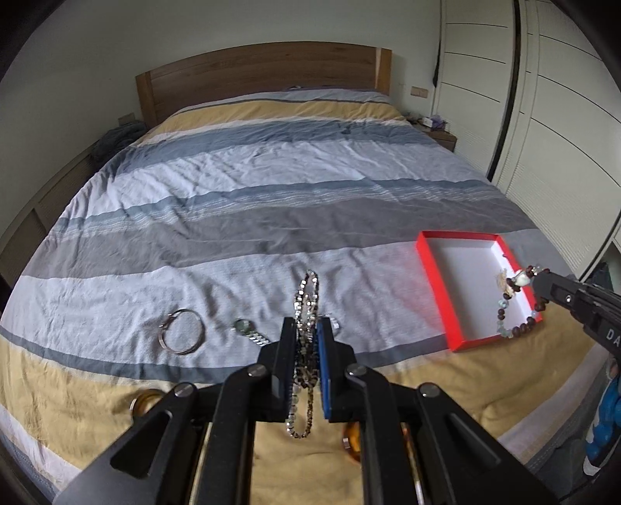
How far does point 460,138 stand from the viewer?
1367 mm

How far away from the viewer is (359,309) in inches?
12.75

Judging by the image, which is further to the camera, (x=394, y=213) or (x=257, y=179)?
(x=257, y=179)

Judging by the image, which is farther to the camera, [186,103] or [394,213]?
[186,103]

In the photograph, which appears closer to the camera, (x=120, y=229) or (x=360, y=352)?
(x=360, y=352)

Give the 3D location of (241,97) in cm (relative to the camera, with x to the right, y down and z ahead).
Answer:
(-38.8, -97.0, 112.7)

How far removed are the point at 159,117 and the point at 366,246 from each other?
1.809 metres

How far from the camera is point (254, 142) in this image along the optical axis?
806mm

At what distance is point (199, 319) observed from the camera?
30.7 centimetres

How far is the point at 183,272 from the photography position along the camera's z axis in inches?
14.14

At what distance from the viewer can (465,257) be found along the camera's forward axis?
1.255ft

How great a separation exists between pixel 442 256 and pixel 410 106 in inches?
73.05

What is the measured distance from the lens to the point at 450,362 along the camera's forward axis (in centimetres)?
25.8

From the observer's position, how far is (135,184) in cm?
63.3

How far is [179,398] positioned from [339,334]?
0.264m

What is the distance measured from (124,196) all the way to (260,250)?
0.580 meters

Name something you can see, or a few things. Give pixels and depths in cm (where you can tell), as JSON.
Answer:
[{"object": "striped bedspread", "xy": [272, 187], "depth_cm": 56.2}, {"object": "beaded bracelet", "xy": [516, 307]}]

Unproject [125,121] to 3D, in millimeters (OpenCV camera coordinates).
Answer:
(-1446, -1113, 1232)
